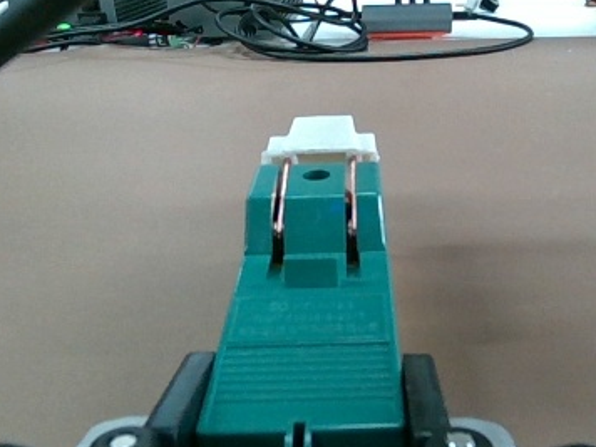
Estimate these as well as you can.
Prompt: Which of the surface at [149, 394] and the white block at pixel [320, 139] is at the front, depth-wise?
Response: the surface at [149, 394]

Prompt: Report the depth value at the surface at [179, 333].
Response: about 220 mm

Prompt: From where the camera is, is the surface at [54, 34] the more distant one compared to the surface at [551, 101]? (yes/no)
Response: yes

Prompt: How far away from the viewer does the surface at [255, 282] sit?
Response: about 184 mm

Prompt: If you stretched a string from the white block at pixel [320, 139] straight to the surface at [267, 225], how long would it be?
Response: about 47 mm

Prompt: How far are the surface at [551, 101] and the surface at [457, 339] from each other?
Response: about 273 mm

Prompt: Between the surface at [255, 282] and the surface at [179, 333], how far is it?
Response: about 49 mm

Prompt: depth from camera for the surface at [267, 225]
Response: about 194 mm

